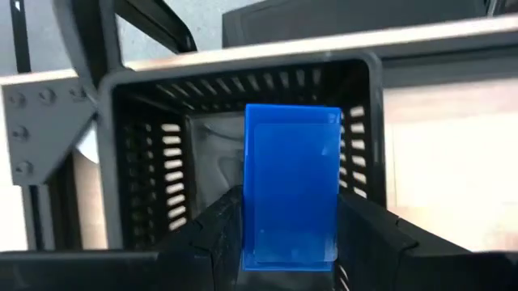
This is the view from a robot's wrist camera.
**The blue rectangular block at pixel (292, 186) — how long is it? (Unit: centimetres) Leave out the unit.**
5.9

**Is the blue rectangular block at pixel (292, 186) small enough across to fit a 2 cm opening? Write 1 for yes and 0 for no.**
0

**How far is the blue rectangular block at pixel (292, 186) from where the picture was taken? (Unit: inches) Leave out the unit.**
3.6

